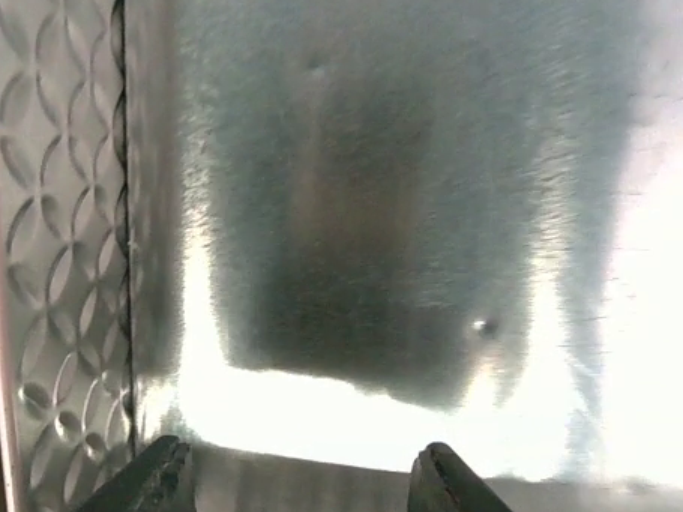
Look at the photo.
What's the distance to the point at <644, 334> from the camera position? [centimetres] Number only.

12.1

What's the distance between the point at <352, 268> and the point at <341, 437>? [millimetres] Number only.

38

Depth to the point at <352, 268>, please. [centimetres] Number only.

12.0

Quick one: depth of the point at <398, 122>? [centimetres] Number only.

11.4

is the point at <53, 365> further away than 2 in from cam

yes

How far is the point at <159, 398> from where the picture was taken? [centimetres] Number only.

12.7

